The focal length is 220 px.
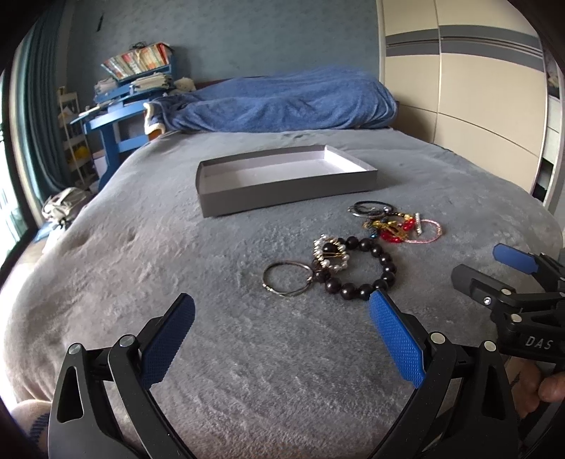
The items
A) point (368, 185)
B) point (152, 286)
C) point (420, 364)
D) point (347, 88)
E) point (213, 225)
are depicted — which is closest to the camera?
point (420, 364)

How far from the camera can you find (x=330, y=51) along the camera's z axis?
4.771 ft

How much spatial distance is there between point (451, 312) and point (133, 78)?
210.7 cm

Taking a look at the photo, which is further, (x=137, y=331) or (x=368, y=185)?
(x=368, y=185)

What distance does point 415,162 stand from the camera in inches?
20.67

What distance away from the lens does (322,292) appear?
0.599 feet

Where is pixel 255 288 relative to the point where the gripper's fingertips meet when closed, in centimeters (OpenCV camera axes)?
(-2.4, 1.4, 5.9)

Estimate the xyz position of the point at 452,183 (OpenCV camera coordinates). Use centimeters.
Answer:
(42.3, -12.3, 40.8)

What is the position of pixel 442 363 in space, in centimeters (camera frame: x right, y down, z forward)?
(5.2, 4.3, 4.7)

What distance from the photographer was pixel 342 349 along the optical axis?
13.1 centimetres

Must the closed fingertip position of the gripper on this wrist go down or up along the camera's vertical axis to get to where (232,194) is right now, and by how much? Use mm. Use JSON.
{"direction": "up", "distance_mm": 87}

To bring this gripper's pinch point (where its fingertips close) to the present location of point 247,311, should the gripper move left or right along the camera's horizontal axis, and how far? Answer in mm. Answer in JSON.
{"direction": "left", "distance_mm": 28}

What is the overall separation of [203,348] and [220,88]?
4.763ft

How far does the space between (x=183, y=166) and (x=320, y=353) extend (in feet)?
1.80

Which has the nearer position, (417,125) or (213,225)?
(213,225)

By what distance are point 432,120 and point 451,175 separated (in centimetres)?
124.3

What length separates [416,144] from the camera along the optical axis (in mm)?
762

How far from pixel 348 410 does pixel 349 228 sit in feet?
0.69

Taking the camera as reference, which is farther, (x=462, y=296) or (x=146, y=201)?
(x=146, y=201)

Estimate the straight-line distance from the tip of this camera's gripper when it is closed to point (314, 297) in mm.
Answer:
58

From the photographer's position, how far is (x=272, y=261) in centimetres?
22.1

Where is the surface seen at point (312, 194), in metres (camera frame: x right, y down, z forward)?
(0.045, -0.058, 0.323)

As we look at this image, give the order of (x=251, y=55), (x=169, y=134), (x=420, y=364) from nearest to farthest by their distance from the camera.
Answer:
1. (x=420, y=364)
2. (x=169, y=134)
3. (x=251, y=55)

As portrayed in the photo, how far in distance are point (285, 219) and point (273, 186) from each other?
1.94 inches

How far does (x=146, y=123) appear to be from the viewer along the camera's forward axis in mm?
867

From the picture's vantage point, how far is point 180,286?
18.9 centimetres

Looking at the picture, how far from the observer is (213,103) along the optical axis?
977 millimetres
